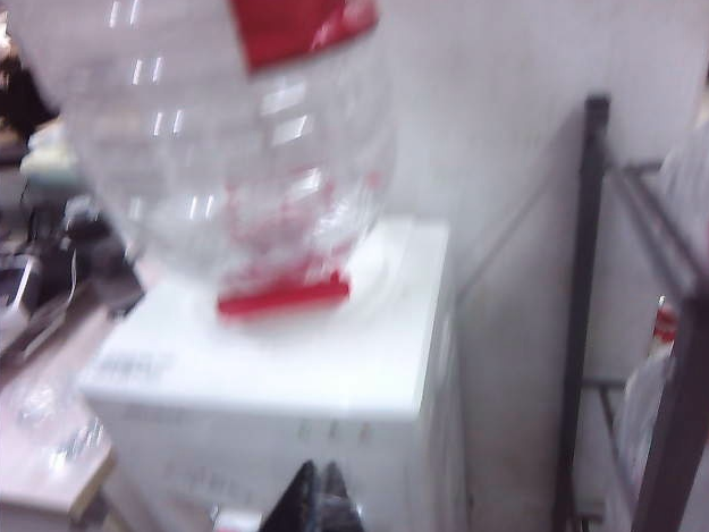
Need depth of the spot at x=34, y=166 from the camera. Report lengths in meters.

1.048

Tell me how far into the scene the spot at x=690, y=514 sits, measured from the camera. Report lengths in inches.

14.9

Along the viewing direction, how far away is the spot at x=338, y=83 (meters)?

0.329

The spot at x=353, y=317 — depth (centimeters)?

44.9

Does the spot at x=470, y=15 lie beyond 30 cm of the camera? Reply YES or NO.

YES

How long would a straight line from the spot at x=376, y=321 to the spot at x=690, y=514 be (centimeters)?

27.7

